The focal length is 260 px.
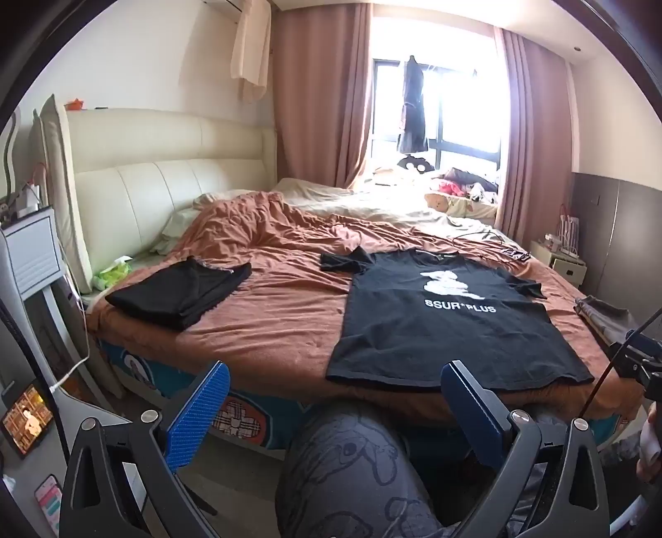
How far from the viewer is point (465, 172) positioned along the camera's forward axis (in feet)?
5.920

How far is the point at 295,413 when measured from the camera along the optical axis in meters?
0.392

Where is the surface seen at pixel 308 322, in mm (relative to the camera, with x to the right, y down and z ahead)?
(-46, 70, 499)

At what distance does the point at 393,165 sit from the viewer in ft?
5.974

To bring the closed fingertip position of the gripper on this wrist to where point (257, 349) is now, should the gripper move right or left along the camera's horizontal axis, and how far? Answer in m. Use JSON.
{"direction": "left", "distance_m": 0.123}

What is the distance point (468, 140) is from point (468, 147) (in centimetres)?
8.8

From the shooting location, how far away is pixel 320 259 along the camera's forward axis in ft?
2.749

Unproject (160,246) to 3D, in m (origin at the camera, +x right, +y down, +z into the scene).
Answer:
(-0.682, -0.164, 0.837)

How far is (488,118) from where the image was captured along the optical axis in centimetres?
187.1

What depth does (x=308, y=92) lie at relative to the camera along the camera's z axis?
54.21 inches

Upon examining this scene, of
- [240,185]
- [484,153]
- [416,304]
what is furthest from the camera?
[484,153]

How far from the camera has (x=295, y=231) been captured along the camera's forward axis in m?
1.052

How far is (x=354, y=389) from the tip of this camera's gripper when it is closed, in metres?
0.246

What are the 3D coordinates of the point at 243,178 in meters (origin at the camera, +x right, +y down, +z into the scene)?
(-0.567, -0.690, 1.451)

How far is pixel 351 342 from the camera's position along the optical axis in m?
0.427

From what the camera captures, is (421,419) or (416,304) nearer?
(421,419)

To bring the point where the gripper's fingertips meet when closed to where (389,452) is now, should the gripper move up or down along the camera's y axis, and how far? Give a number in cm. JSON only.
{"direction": "down", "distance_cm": 15.4}

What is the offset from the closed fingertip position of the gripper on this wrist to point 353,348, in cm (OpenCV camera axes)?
(3.6, 6.7, 28.5)

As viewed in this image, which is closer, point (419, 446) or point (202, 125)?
point (419, 446)

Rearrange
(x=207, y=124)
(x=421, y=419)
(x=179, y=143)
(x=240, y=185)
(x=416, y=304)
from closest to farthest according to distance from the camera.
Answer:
(x=421, y=419)
(x=416, y=304)
(x=179, y=143)
(x=207, y=124)
(x=240, y=185)

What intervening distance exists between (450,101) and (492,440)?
9.637 feet

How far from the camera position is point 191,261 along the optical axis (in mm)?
663

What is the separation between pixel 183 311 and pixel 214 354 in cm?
10.7

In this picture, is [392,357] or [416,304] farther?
[416,304]

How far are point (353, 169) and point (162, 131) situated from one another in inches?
50.52

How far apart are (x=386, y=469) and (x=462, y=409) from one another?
19.4 cm

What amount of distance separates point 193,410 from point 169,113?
1253mm
